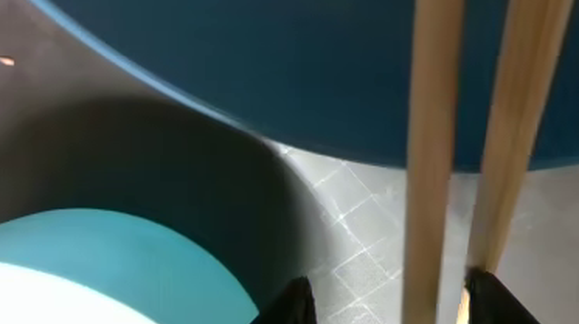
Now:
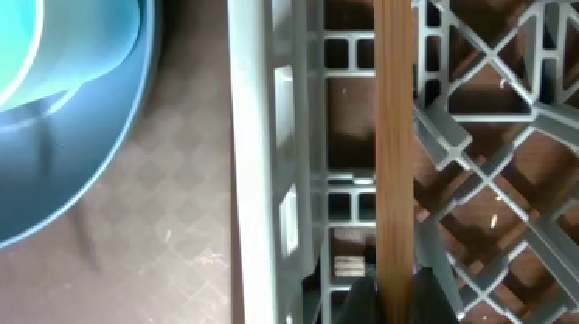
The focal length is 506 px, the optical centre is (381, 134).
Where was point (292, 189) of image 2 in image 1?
out of view
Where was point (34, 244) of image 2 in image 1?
hidden
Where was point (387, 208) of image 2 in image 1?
moved
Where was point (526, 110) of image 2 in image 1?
out of view
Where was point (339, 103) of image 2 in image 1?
out of view
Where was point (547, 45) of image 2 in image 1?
out of view
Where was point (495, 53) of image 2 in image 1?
out of view
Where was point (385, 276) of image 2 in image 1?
on the gripper
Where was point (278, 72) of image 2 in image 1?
out of view
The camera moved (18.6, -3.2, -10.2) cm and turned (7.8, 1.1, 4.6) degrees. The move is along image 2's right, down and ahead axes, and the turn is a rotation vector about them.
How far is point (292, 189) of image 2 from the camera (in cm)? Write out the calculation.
Match in image 1: out of view, so can't triangulate
Depth ~ 16.3 cm
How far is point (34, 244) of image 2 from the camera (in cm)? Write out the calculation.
Match in image 1: hidden, so can't triangulate
Depth ~ 23.9 cm
